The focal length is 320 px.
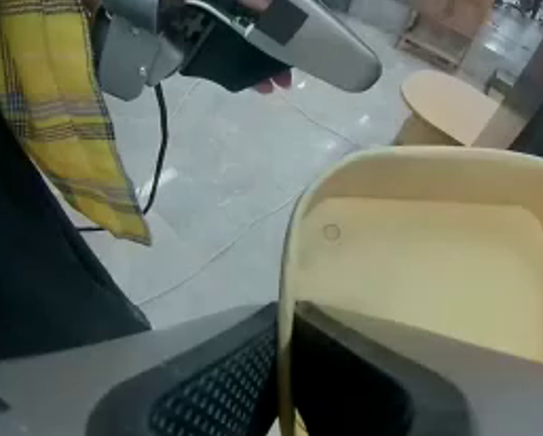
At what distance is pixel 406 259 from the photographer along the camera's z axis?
5.98 inches

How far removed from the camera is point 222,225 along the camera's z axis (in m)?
0.957

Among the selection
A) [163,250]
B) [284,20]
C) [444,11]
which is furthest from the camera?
[444,11]

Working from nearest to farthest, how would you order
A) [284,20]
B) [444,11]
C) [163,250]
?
[284,20]
[163,250]
[444,11]

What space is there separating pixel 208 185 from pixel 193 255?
247 millimetres

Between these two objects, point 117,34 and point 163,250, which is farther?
point 163,250

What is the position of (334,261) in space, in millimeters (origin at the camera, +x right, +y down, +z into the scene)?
(30, 21, 151)

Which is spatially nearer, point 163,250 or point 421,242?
point 421,242

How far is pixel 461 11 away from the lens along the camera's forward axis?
5.122 ft

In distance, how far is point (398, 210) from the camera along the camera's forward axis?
152 mm

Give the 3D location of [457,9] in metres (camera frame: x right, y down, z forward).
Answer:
(1.194, -1.300, 1.565)

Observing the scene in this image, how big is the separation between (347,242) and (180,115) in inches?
46.15

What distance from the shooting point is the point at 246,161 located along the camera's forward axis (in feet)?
3.652

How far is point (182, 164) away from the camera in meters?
1.056

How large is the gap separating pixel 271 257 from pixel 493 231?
795mm

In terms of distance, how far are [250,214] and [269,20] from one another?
874 mm

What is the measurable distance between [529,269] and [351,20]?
8.540 ft

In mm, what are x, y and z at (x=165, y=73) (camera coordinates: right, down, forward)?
(-57, -75, 154)

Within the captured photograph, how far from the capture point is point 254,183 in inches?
41.89

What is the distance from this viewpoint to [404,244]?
15.2 cm

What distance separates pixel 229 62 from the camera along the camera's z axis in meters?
0.168

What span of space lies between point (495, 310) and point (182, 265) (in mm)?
806
